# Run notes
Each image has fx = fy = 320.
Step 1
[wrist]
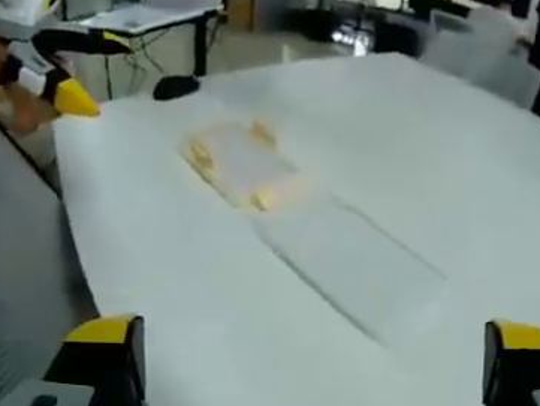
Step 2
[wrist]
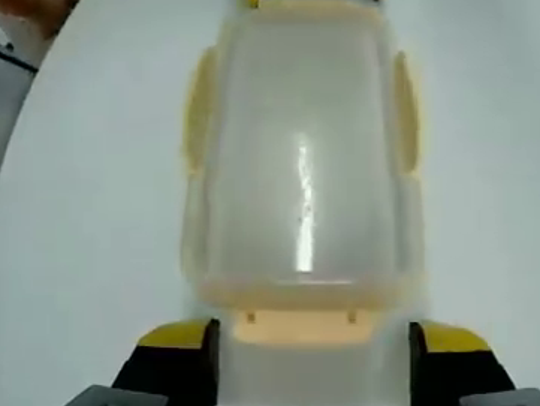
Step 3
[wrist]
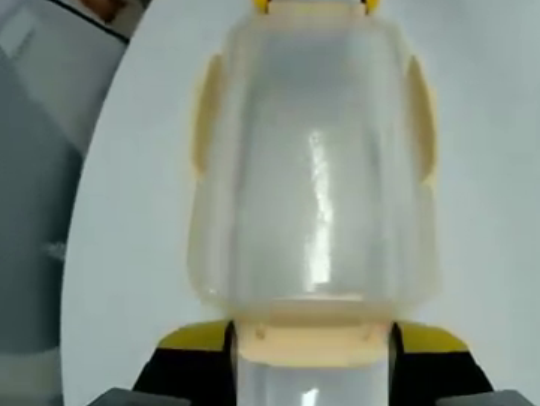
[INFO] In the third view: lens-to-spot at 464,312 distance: 195 mm
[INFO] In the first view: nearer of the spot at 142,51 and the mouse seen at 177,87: the mouse seen at 177,87
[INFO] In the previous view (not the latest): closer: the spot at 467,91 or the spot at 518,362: the spot at 518,362
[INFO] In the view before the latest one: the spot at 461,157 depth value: 144 mm
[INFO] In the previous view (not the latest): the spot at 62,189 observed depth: 163 mm
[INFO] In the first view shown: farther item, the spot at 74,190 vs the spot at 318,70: the spot at 318,70
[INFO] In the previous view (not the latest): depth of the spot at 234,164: 154 mm
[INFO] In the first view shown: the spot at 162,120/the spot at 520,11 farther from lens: the spot at 520,11
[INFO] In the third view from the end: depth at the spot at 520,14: 1934 mm
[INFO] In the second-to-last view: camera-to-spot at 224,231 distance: 145 mm
